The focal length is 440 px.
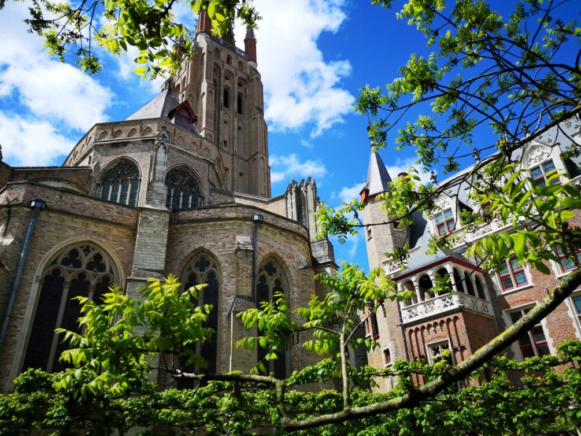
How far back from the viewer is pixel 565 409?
11948 mm

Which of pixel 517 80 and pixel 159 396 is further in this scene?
pixel 159 396

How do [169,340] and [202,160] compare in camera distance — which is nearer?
[169,340]

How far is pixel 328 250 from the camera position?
69.1 feet

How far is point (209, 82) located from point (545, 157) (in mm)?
33372

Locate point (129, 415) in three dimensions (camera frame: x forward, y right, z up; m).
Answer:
(10.83, -3.96, -4.85)

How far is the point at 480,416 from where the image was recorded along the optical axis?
11437 mm

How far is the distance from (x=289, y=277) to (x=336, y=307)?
12227mm

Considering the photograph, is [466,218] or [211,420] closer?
[466,218]

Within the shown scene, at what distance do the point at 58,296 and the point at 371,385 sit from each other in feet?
35.8

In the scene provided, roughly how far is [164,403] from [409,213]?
8.75 metres

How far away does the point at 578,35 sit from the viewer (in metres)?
3.56

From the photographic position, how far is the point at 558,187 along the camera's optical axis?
8.21 ft

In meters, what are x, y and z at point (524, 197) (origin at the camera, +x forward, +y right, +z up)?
(2.75, 1.45, 0.13)

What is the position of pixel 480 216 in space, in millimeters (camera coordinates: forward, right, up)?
(6846, 2930, 22)

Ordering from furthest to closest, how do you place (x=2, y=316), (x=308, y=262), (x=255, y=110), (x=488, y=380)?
(x=255, y=110) > (x=308, y=262) > (x=488, y=380) > (x=2, y=316)

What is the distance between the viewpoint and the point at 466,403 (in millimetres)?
11803

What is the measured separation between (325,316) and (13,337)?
11.7 m

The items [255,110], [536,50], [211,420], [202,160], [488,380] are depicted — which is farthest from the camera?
[255,110]

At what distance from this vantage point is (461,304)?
57.4 feet

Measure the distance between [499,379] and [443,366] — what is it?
10.7 m

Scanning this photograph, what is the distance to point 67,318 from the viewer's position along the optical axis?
15152mm

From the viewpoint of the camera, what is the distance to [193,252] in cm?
1795
